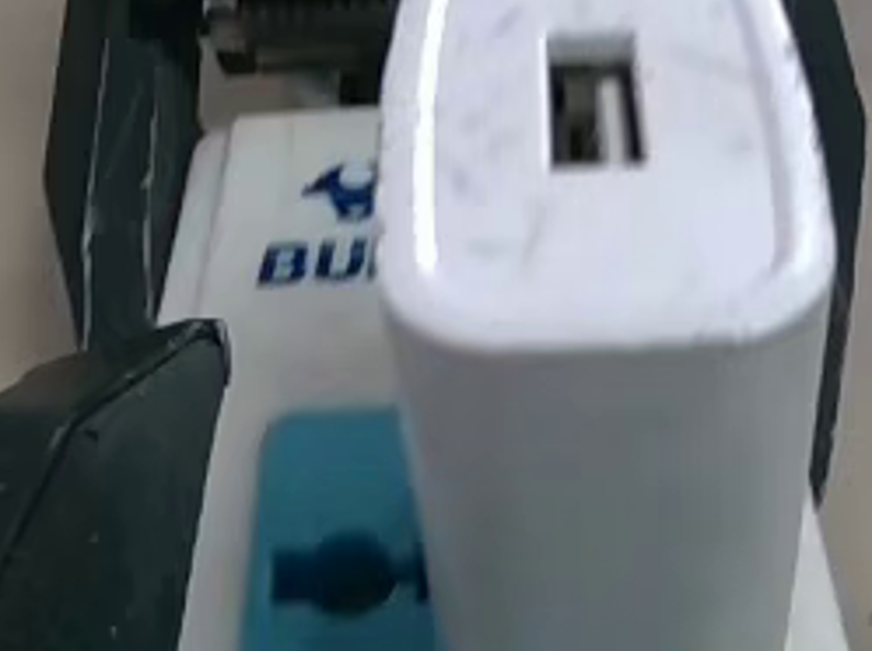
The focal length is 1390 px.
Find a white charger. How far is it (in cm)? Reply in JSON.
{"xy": [600, 334], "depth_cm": 8.1}
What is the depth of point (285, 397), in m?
0.13
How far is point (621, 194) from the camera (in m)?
0.09
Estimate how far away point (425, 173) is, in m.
0.09
